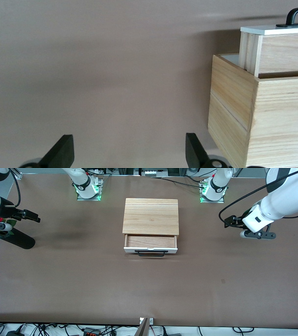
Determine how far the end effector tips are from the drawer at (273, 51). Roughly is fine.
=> 0.40 m.
